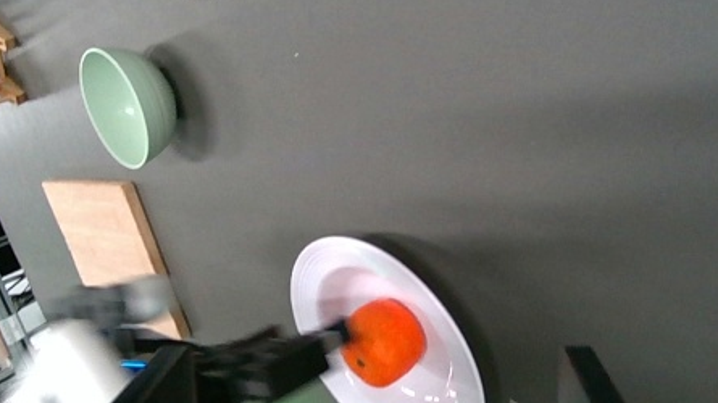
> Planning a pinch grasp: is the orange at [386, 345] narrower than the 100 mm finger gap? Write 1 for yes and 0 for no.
1
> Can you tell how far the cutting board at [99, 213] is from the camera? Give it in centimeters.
91.8 cm
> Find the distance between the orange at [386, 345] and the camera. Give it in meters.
0.498 m
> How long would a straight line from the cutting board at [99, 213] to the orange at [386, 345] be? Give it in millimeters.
610 mm
